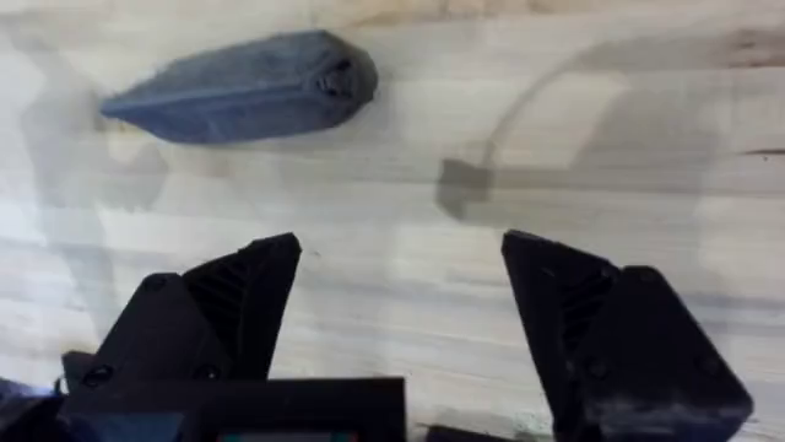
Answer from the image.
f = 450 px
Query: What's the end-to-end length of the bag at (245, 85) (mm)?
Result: 238 millimeters, roughly.
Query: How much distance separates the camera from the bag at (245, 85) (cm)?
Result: The depth is 35.1 centimeters.
